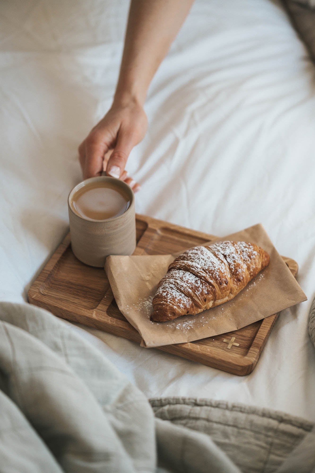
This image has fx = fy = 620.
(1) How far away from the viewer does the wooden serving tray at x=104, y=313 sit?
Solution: It's 75.2cm away.
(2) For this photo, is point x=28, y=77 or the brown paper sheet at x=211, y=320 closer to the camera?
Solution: It looks like the brown paper sheet at x=211, y=320 is nearer.
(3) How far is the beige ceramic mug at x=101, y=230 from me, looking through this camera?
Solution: Estimated at 76.3cm.
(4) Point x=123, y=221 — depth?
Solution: Somewhere near 76.6cm.
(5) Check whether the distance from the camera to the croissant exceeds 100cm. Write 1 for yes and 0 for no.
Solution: 0
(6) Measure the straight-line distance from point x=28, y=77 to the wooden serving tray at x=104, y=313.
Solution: Approximately 41.5cm.
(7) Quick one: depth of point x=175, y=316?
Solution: Roughly 72.3cm from the viewpoint.
